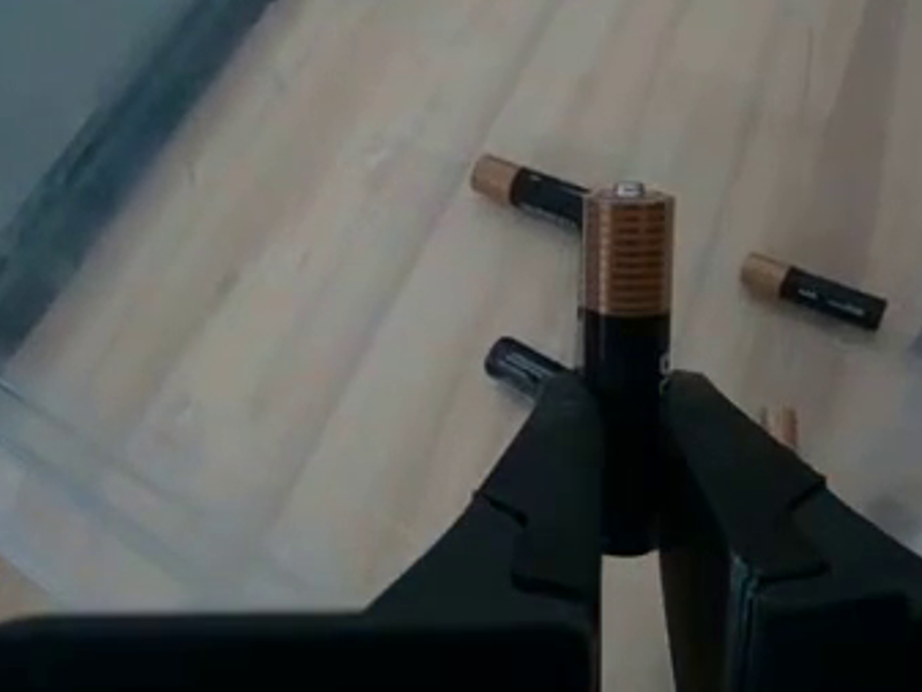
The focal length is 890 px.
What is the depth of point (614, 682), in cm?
23.0
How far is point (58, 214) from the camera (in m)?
0.34
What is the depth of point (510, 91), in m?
0.34
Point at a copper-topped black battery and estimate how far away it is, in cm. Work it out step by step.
Position in the image: (630, 214)
Opposite edges: (616, 554), (629, 185)
Apparent size = √((629 - 616)² + (554 - 185)²) = 369 px
True size ≈ 4.0 cm
Distance from the camera = focal length × true size / apparent size = 890 × 4.0 / 369 = 9.6 cm
